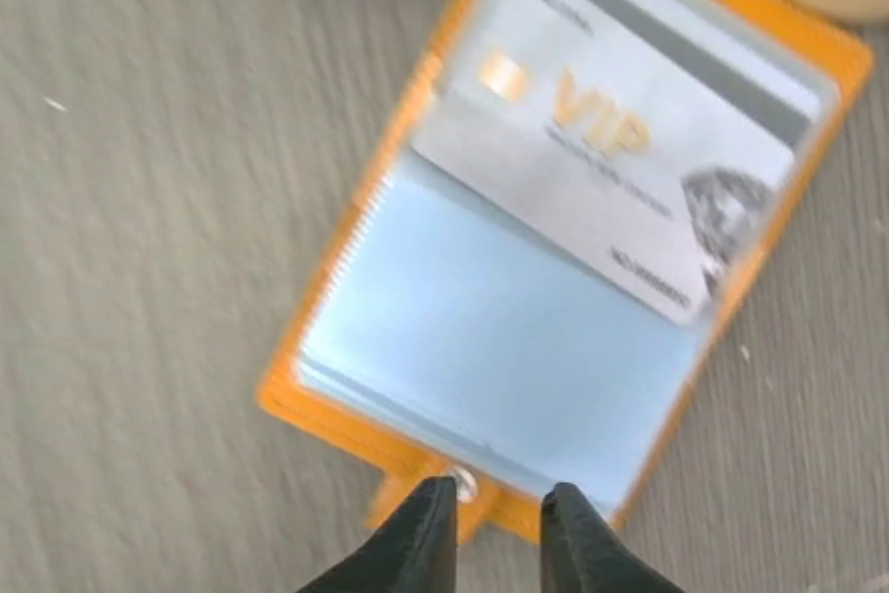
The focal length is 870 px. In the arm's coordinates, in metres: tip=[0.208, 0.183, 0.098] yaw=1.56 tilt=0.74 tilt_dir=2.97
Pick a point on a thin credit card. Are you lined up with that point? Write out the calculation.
Thin credit card: at (572, 123)
Where the gripper would land if lowered straight down: (453, 420)
Offset right in the image ≈ 0.029 m
Offset up in the image ≈ 0.074 m
Image right, in the arm's axes = (cos(yaw), sin(yaw)) = (cos(1.56), sin(1.56)) = (0.011, 1.000)
Image up, in the arm's axes = (-sin(yaw), cos(yaw)) = (-1.000, 0.011)
Move = offset right × image right + offset up × image up = 0.029 × (0.011, 1.000) + 0.074 × (-1.000, 0.011) = (-0.074, 0.030) m
Target = tip + move = (0.208, 0.183) + (-0.074, 0.030) = (0.134, 0.213) m
Distance to move = √((-0.074)² + 0.030²) = 0.080 m
Lined up (within 0.02 m)? 0.080 ≥ 0.02, so no
